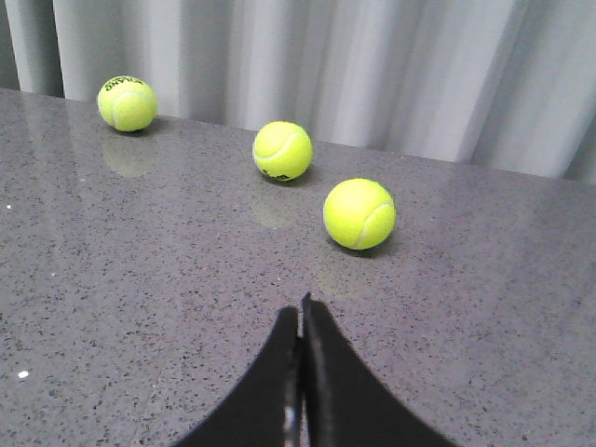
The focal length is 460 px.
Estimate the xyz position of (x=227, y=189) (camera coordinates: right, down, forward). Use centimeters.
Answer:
(-7.3, -2.5, 49.9)

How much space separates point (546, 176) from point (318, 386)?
685 mm

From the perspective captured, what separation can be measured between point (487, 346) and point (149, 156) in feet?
1.322

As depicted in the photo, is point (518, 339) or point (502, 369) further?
point (518, 339)

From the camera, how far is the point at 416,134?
65.9cm

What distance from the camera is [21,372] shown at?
28.2 centimetres

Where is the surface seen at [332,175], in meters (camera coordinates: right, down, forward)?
(0.047, -0.046, 0.565)

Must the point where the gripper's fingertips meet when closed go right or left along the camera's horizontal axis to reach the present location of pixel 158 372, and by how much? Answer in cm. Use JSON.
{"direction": "left", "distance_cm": 9.0}

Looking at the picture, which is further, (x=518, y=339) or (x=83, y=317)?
(x=518, y=339)

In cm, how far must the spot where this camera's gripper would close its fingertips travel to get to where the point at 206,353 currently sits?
21.5

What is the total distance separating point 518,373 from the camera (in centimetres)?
33.5

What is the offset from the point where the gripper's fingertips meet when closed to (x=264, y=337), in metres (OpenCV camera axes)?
(-0.025, 0.058, 0.214)

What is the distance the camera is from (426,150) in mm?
663

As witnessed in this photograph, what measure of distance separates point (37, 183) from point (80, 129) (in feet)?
0.444

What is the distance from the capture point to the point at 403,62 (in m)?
0.608

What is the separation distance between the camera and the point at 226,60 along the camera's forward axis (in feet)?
2.066

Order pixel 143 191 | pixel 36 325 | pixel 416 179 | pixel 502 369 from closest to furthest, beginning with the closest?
pixel 36 325, pixel 502 369, pixel 143 191, pixel 416 179

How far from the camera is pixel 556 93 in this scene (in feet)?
1.992

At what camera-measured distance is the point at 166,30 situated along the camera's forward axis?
58.5 cm

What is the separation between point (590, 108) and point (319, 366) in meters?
0.666

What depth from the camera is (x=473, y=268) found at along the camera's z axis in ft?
1.436

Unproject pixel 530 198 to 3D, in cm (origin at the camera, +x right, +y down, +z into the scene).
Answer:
(29.7, -1.8, 58.3)

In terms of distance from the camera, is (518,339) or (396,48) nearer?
(518,339)

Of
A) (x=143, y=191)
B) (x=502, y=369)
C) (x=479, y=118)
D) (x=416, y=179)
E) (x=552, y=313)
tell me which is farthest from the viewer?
(x=479, y=118)

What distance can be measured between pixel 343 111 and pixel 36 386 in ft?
1.606

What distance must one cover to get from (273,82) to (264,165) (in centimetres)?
16.3

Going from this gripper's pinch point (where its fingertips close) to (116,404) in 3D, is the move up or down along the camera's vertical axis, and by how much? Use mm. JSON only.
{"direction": "down", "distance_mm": 81}
